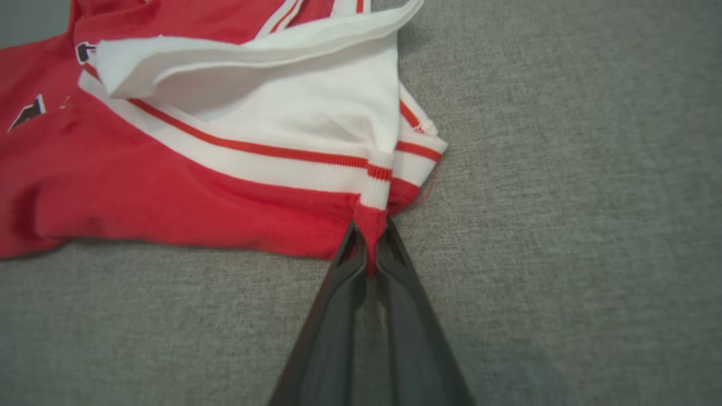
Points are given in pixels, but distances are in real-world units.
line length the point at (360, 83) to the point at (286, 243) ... 7.0 cm
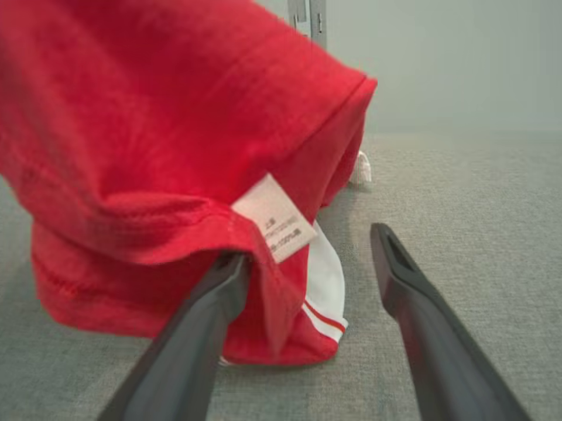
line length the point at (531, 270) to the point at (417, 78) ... 53.6 cm
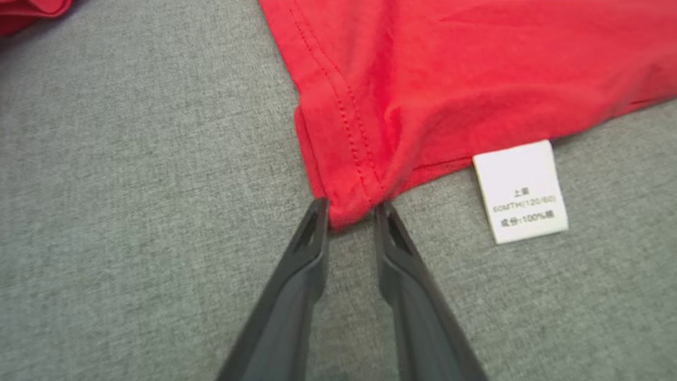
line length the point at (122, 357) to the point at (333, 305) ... 6.2 cm
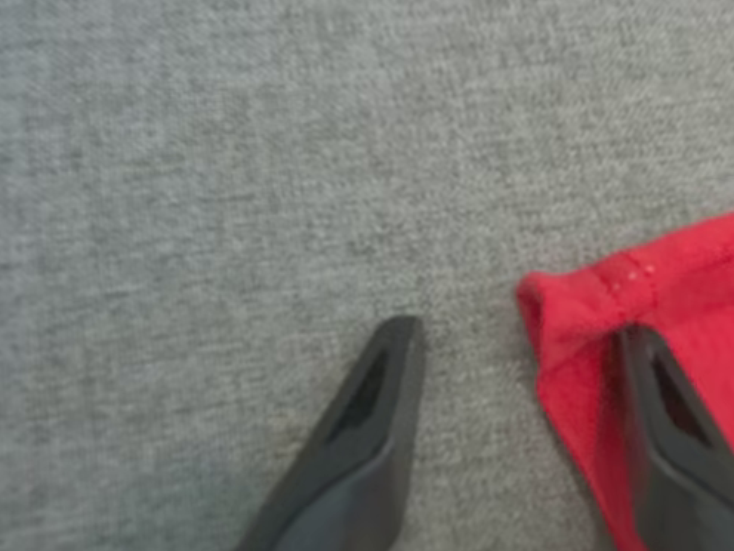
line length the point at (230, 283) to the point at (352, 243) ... 1.6 cm
